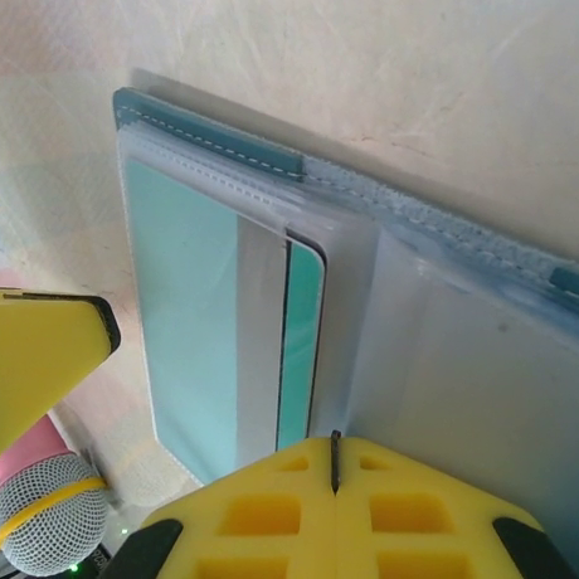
Counting only the direction the gripper points, the teal credit card is ahead of the jaw tips by 0.7 centimeters.
Aiming the tool tip at the teal credit card without moving forward requires 0.7 centimeters to the left and 2.0 centimeters up.
